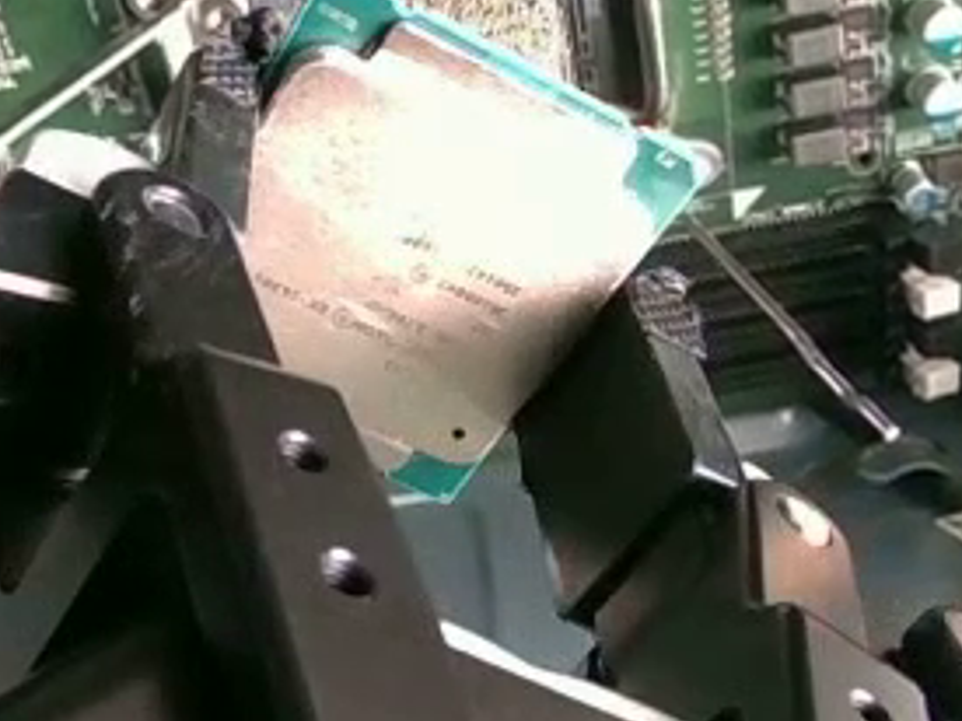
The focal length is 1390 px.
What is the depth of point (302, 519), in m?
0.084
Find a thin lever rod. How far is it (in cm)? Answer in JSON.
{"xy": [802, 355], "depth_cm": 28.6}
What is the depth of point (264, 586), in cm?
7.8
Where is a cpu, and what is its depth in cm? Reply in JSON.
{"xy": [435, 225], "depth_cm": 14.3}
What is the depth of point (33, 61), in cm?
25.9
